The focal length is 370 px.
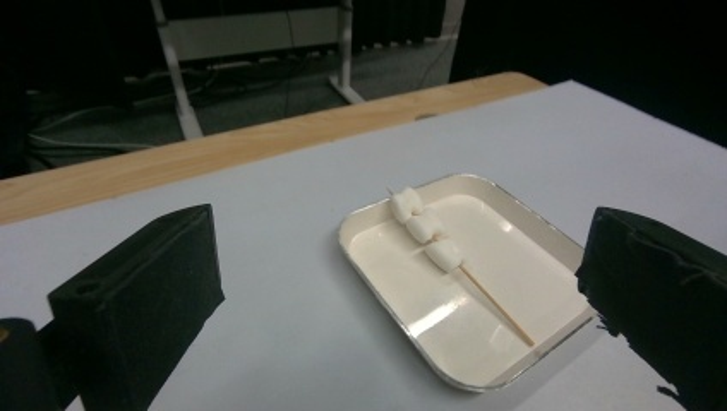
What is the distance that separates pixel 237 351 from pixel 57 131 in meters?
1.841

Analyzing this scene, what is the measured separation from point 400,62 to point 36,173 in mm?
2231

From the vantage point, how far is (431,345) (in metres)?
0.220

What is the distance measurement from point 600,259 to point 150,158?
404 mm

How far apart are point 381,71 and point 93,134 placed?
4.886 ft

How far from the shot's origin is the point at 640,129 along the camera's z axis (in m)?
0.452

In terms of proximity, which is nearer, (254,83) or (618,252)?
(618,252)

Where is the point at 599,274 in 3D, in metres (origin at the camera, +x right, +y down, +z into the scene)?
(0.051, 0.015, 0.079)

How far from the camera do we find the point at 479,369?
8.31 inches

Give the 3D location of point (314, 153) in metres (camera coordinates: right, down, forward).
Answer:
(-0.046, -0.051, 0.367)

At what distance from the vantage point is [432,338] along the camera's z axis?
22.4cm

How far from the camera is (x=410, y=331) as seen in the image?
0.743 feet

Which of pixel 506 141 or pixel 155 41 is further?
pixel 155 41

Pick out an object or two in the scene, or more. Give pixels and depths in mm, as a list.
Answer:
- wooden skewer (494, 302): 242 mm
- white rectangular tray (506, 232): 298 mm

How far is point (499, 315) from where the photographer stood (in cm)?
23.9

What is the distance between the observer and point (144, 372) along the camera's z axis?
0.061 m

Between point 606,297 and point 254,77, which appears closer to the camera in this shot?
point 606,297

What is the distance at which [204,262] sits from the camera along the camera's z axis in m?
0.078
